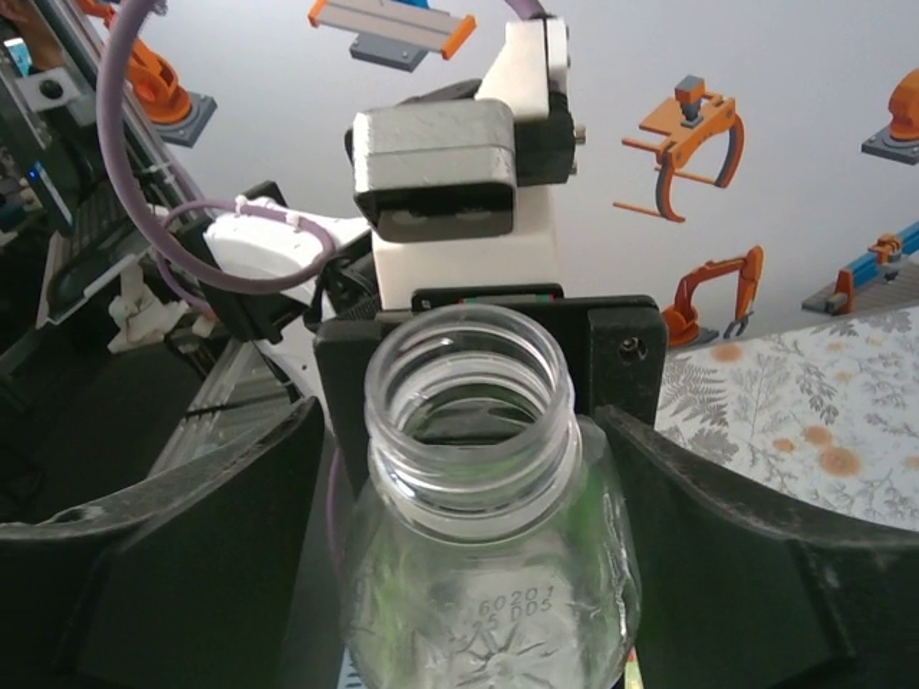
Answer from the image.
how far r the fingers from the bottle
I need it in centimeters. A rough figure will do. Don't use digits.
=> five centimetres
